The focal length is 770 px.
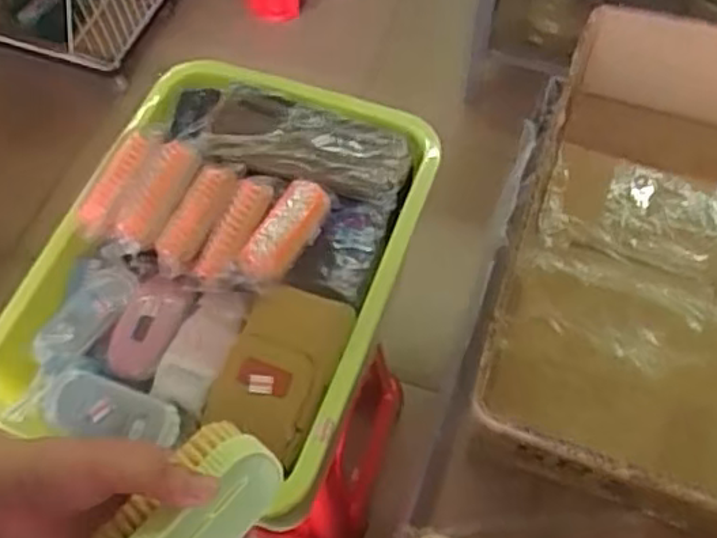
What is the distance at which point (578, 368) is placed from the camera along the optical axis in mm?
789

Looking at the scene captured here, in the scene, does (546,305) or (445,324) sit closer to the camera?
(546,305)

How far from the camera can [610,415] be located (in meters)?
0.773

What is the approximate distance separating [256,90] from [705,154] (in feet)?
1.737

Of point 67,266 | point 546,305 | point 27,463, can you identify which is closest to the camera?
point 27,463

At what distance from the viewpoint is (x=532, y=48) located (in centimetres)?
169.3

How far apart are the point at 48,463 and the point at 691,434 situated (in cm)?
59.5

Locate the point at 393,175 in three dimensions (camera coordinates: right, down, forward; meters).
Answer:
(0.040, -0.105, 0.869)

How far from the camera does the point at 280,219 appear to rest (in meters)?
0.853

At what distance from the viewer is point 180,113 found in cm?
95.5

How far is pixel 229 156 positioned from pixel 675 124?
1.655ft

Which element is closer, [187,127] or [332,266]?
[332,266]

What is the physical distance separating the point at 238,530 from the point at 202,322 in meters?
0.377

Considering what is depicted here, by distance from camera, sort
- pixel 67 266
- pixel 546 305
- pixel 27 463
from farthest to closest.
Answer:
1. pixel 67 266
2. pixel 546 305
3. pixel 27 463

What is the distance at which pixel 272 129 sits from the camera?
0.901 m

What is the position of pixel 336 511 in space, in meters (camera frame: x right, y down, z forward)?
(-0.036, 0.408, 1.319)

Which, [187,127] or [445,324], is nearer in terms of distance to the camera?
[187,127]

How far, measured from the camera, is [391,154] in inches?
35.06

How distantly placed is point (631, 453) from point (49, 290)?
65.6 cm

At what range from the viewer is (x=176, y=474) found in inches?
17.43

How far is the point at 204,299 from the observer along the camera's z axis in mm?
836

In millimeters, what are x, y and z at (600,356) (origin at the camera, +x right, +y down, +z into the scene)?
(247, 89, 789)

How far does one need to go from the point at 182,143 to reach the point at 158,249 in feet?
0.433
